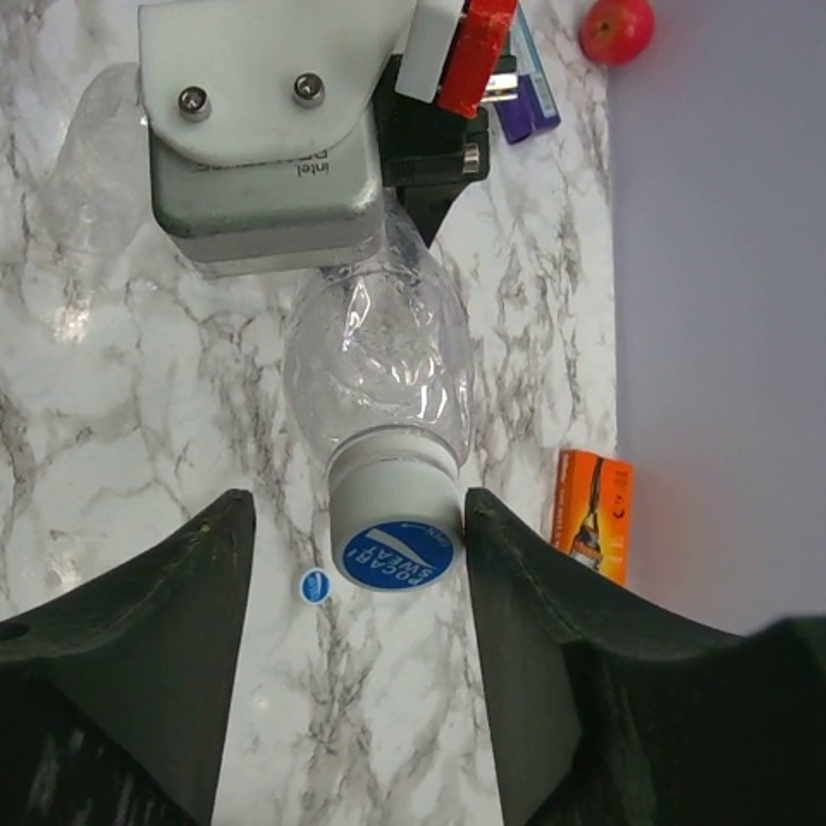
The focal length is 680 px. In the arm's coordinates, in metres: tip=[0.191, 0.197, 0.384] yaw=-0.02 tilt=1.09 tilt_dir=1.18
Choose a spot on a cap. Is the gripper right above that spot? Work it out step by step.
Cap: at (393, 474)
Going straight down, the gripper lands at: (357, 505)
Offset right in the picture ~ 0.004 m
Offset up in the picture ~ 0.007 m
Picture right, in the arm's axes = (cos(yaw), sin(yaw)) = (cos(-0.02), sin(-0.02)) = (1.000, -0.020)
Picture up, in the arm's axes = (-sin(yaw), cos(yaw)) = (0.020, 1.000)
Move = offset right * picture right + offset up * picture up = 0.004 * (1.000, -0.020) + 0.007 * (0.020, 1.000) = (0.004, 0.007) m
New position = tip + move = (0.191, 0.197) + (0.004, 0.007) = (0.195, 0.204) m
Distance to move = sqrt(0.004**2 + 0.007**2) = 0.008 m
Lined up (within 0.02 m)? 0.008 < 0.02, so yes
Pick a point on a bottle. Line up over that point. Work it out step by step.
Bottle: at (377, 345)
Going straight down, the gripper lands at: (357, 505)
Offset right in the picture ~ 0.010 m
Offset up in the picture ~ 0.038 m
Picture right, in the arm's axes = (cos(yaw), sin(yaw)) = (cos(-0.02), sin(-0.02)) = (1.000, -0.020)
Picture up, in the arm's axes = (-sin(yaw), cos(yaw)) = (0.020, 1.000)
Move = offset right * picture right + offset up * picture up = 0.010 * (1.000, -0.020) + 0.038 * (0.020, 1.000) = (0.011, 0.038) m
New position = tip + move = (0.191, 0.197) + (0.011, 0.038) = (0.202, 0.235) m
Distance to move = sqrt(0.011**2 + 0.038**2) = 0.040 m
Lined up already (within 0.02 m)? 0.040 >= 0.02, so no
